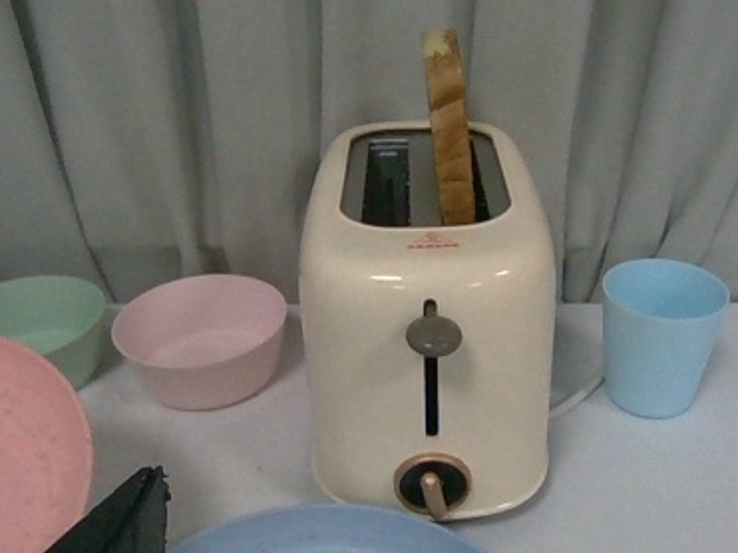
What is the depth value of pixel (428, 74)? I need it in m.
approx. 0.395 metres
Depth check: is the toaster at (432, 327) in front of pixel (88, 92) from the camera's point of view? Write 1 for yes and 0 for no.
1
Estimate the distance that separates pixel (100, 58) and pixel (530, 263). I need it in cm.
approx. 33.5 centimetres
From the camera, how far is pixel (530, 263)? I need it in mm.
approx. 358 millimetres
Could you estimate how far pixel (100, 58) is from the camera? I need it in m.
approx. 0.532 metres
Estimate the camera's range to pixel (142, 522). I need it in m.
approx. 0.093 metres
